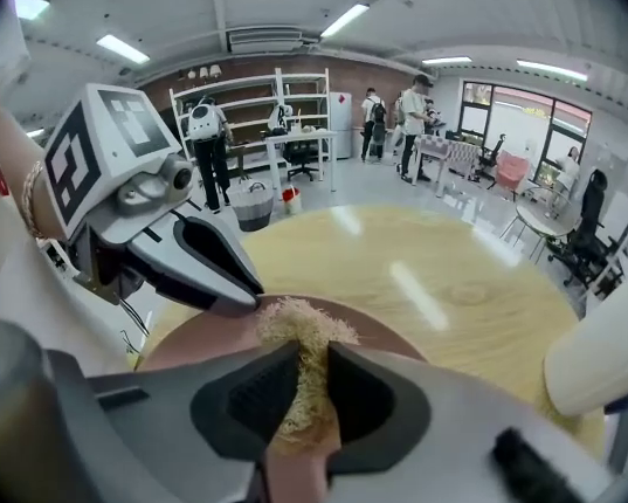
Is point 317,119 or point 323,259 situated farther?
point 317,119

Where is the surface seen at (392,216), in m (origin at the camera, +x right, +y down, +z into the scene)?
(0.141, -0.063, 0.300)

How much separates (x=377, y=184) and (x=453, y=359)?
9.545 feet

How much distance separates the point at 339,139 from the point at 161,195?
4.456 m

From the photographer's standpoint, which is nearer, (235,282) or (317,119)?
(235,282)

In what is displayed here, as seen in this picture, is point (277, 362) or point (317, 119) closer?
point (277, 362)

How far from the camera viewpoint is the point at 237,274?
5.87 inches

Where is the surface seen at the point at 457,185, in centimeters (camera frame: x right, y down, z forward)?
(269.4, -125.5, 265.3)

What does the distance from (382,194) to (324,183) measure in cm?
94.2

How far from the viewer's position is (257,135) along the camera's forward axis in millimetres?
3272

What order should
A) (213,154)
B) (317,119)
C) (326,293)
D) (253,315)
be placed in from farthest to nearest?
1. (317,119)
2. (213,154)
3. (326,293)
4. (253,315)

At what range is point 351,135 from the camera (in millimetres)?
3689

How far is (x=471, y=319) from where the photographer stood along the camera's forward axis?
141 mm

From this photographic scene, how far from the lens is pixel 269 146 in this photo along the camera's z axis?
5.744 ft

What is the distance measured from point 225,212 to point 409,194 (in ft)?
8.453

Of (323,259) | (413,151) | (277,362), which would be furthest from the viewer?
(413,151)

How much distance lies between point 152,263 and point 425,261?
27.7 centimetres

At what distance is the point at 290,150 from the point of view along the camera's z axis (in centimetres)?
246.0

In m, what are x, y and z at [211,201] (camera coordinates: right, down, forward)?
(-1.355, -0.661, 2.087)

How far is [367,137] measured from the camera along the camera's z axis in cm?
334.4

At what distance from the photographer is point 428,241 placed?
0.241m

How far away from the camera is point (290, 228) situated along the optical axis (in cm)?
29.7

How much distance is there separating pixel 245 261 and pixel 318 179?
9.706ft
